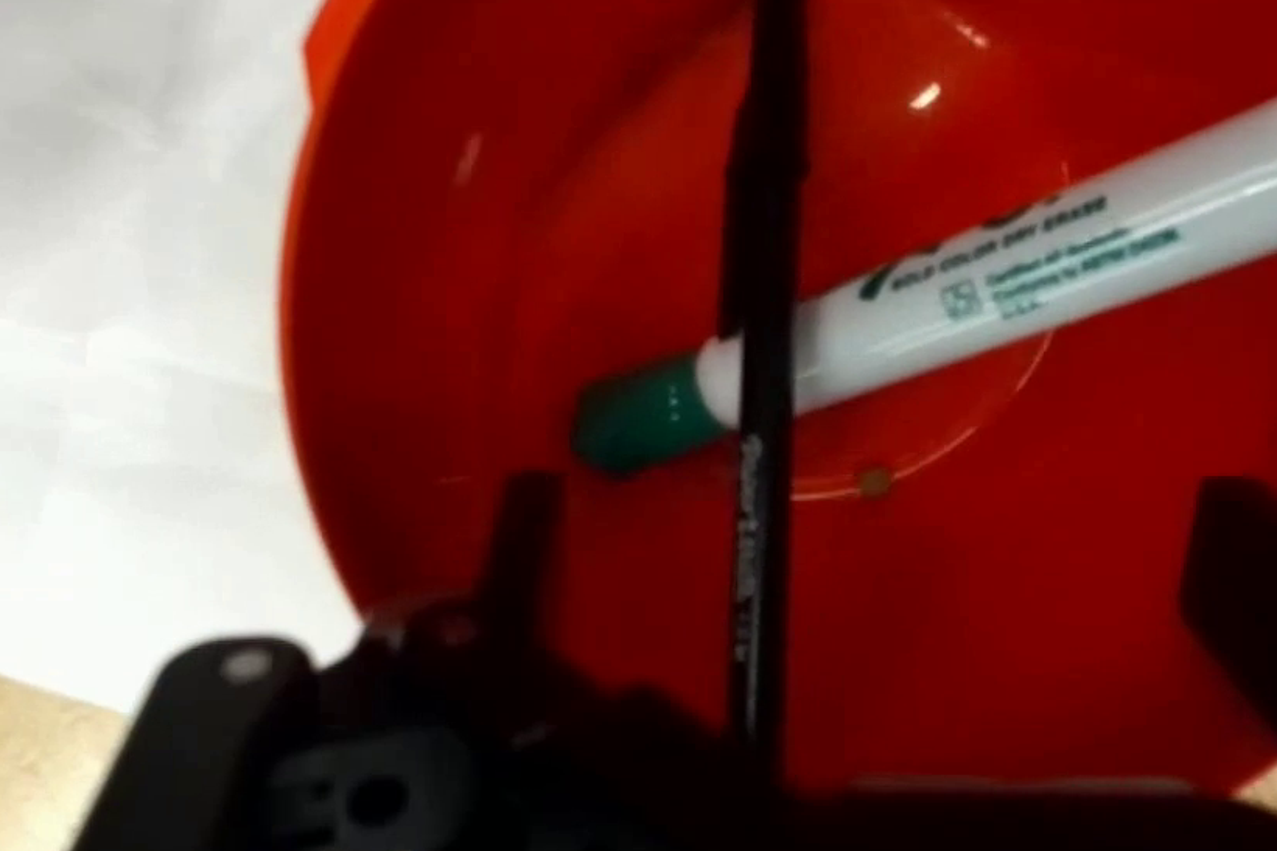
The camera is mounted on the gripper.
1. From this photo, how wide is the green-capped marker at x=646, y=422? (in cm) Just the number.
1.5
